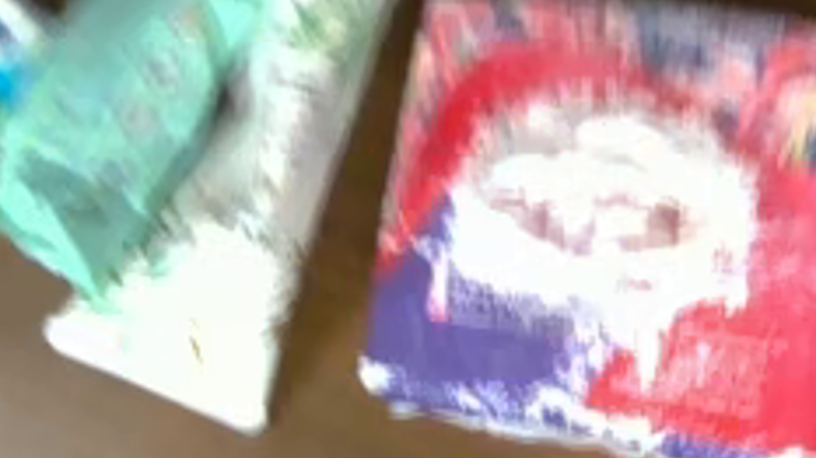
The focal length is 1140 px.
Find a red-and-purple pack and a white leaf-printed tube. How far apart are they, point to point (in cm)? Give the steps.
Red-and-purple pack: pixel (628, 208), depth ≈ 30.4 cm
White leaf-printed tube: pixel (183, 330), depth ≈ 37.0 cm
Difference in the image plane ≈ 14.3 cm
Depth difference = 37.0 - 30.4 = 6.6 cm
Straight-line distance = √(difference in the image plane² + depth difference²) = √(14.3² + 6.6²) = 15.7 cm
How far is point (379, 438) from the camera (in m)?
0.381
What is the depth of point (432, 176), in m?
0.324
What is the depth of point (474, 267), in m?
0.316
